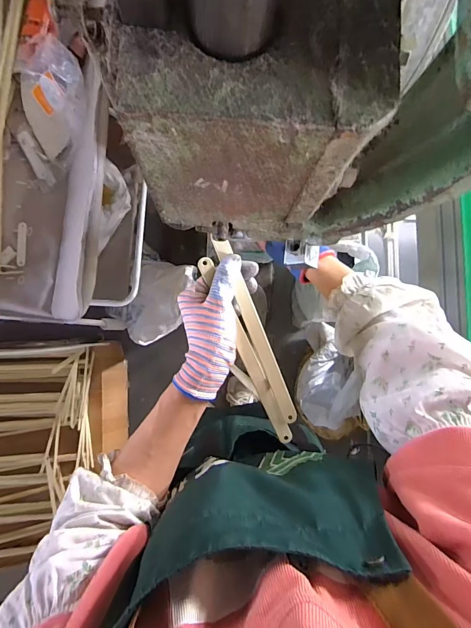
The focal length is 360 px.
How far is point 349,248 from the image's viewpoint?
4.656ft

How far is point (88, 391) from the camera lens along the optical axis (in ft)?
4.206

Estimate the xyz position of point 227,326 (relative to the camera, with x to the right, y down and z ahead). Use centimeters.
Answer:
(-0.9, 1.3, 37.3)

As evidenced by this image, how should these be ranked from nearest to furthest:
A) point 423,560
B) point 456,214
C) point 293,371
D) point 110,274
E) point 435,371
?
1. point 423,560
2. point 435,371
3. point 456,214
4. point 110,274
5. point 293,371

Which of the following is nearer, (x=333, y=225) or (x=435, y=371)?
(x=333, y=225)

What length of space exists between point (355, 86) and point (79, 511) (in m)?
0.402

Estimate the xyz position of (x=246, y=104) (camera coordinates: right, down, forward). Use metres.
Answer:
(0.004, -0.075, 0.129)

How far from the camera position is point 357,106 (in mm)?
129

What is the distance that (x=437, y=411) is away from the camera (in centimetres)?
31.4

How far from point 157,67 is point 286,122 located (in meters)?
0.050

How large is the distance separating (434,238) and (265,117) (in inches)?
32.73

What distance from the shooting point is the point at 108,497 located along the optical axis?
355mm

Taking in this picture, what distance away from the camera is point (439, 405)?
31.5 centimetres

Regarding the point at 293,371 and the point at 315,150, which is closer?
the point at 315,150

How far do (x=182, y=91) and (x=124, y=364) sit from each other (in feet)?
4.682

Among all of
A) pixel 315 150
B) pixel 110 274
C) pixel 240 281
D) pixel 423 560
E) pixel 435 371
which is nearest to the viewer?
pixel 315 150

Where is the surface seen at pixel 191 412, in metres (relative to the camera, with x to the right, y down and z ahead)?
(-0.047, 0.106, 0.386)

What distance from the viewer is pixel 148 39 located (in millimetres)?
129

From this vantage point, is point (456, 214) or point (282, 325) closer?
point (456, 214)

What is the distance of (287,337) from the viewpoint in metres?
1.615

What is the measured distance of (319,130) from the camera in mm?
131

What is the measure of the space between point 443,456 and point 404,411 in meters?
0.053

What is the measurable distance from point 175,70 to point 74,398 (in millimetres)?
1247
